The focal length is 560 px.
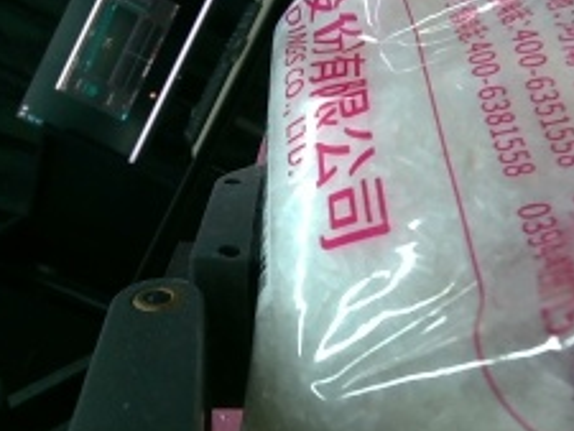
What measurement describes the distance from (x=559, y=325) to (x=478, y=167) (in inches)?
1.00

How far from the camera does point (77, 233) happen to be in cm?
170.2

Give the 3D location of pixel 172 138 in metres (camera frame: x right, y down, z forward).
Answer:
(-0.326, -0.218, 1.592)

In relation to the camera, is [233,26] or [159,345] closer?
[159,345]

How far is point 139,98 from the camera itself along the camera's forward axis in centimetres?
152.1

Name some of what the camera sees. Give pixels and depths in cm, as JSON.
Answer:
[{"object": "bag", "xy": [529, 228], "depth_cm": 7.4}]

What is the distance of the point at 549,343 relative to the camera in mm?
66

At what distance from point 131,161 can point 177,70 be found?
28.7cm

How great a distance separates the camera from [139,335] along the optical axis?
2.77 inches

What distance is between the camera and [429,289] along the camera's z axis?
0.245ft

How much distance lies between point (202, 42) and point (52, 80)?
0.411 m

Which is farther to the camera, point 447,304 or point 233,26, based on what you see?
point 233,26

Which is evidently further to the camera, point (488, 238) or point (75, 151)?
point (75, 151)

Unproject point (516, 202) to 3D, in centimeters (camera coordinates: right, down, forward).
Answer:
(3.2, -0.2, 7.6)

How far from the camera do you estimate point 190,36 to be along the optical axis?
1.509m

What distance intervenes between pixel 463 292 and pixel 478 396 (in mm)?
13

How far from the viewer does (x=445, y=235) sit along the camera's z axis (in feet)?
0.254

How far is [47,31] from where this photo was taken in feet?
5.585
